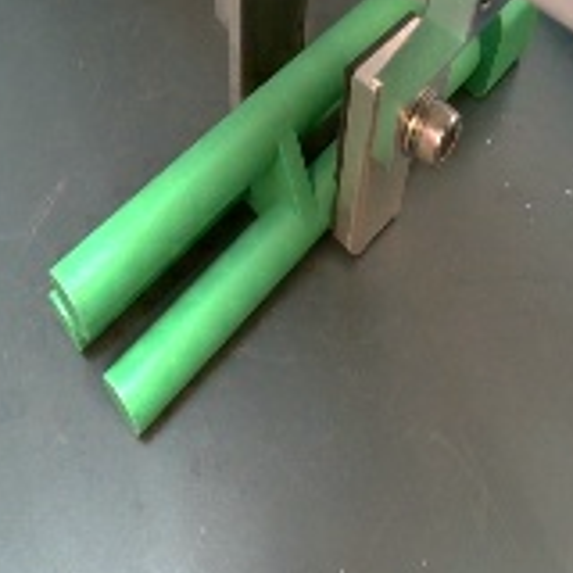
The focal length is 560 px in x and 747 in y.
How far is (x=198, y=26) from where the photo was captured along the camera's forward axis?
0.180 meters

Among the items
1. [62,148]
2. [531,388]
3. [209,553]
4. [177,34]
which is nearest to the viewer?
[209,553]

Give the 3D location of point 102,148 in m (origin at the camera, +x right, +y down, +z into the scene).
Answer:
(-0.051, -0.029, 0.154)

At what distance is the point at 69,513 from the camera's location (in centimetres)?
11.0

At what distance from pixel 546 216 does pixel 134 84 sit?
121 millimetres

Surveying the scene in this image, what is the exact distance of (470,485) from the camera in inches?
4.63

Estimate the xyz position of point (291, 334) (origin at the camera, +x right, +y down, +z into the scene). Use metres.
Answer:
(0.001, 0.008, 0.131)

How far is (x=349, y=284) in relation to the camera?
0.454 ft

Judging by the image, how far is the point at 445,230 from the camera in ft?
0.484

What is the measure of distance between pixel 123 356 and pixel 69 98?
0.236 feet

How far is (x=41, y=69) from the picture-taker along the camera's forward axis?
6.58 inches

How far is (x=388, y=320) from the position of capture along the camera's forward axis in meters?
0.135

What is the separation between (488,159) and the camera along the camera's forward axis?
16.0 cm

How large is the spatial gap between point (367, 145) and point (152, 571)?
7.9 cm

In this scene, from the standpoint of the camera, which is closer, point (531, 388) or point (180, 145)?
point (531, 388)

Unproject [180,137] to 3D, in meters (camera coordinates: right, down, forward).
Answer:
(-0.030, -0.032, 0.158)

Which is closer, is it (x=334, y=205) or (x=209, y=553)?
(x=209, y=553)

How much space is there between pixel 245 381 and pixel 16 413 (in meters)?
0.049

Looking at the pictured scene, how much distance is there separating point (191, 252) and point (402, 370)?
55 mm

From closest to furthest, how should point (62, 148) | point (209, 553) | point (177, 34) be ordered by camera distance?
point (209, 553) < point (62, 148) < point (177, 34)

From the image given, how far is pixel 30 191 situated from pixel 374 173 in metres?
0.089

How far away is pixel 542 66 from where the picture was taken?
7.12 inches
